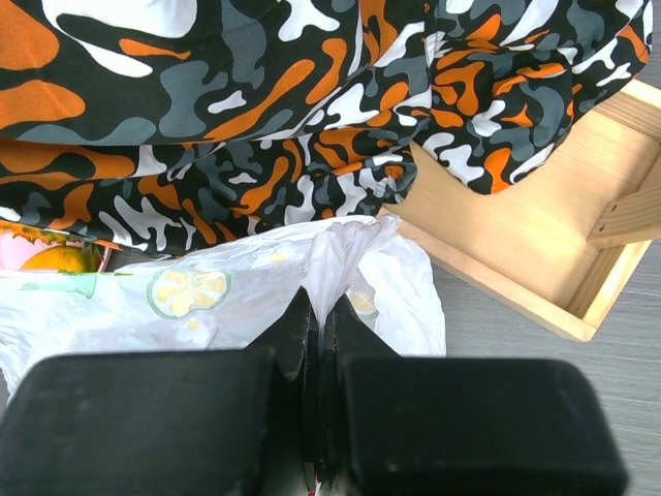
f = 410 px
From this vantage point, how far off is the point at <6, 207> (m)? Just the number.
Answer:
0.162
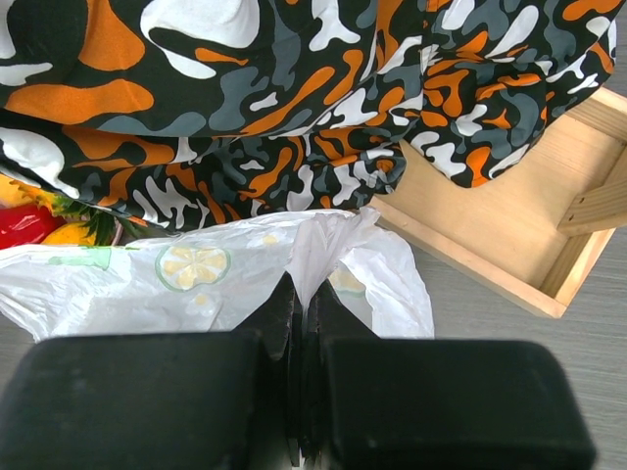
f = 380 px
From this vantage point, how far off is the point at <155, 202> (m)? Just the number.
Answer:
0.258
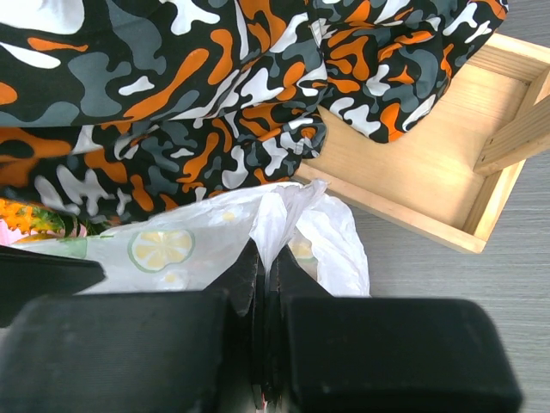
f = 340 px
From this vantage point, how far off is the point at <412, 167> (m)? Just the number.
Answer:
0.417
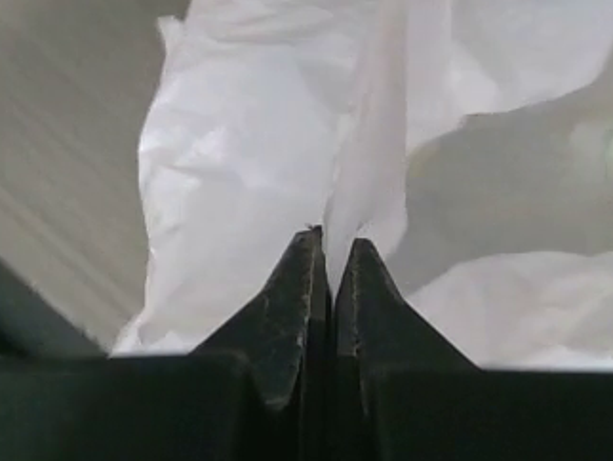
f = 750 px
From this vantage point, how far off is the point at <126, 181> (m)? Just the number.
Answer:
0.431
